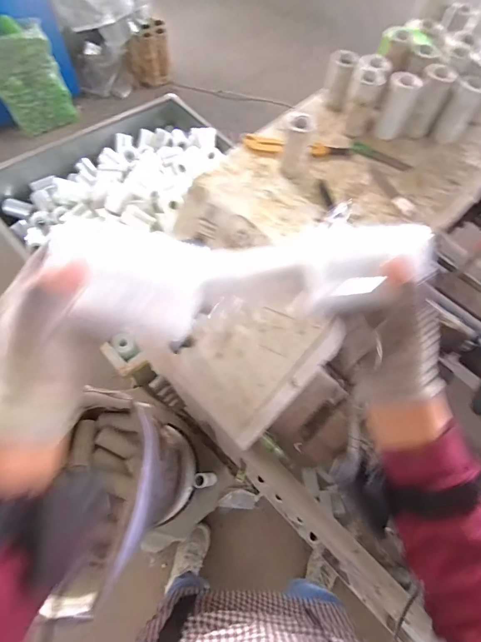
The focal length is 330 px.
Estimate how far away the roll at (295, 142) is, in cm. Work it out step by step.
Endpoints: (302, 112), (289, 179)
Actual span: about 9.8 cm
Apparent span = sqrt((302 - 289)^2 + (179 - 112)^2) = 68 px
Distance = focal length * actual span / apparent span = 330 * 9.8 / 68 = 47.6 cm
